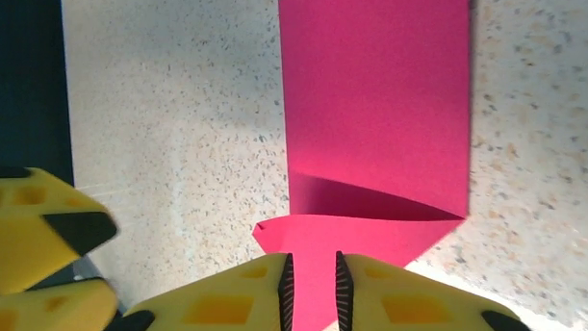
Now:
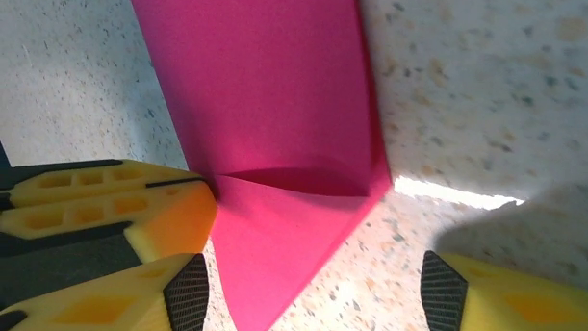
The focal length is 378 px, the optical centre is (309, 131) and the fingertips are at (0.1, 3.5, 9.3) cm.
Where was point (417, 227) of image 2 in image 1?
[476, 253]
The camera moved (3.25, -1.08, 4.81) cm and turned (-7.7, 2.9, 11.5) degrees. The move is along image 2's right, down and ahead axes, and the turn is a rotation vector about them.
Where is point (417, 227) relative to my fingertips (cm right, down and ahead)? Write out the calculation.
Match in image 1: (476, 253)
Lens distortion: small
With the camera's turn undone = (476, 253) rotated by (7.7, -2.9, -11.5) degrees = (464, 166)
Disparity in y = 166 - 227 = -61 px
Pixels from centre = 166 - 131 = 35 px
Depth = (focal length * move down - pixels from centre * move ahead) / disparity = (378 * (-1.08) - 35 * 4.81) / (-61) = (-408.24 - 168.35) / (-61) = -576.59 / (-61) = 9.5 cm
Right of the camera = (x - centre x) * depth / focal length = (417 - 309) * 9.5 / 378 = 2.7 cm
Down from the camera = (y - centre y) * depth / focal length = (227 - 131) * 9.5 / 378 = 2.4 cm
Offset = (right, down, depth) - fingertips = (2.7, 2.4, 9.5) - (0.1, 3.5, 9.3) = (2.6, -1.1, 0.2) cm
Between the fingers? maybe
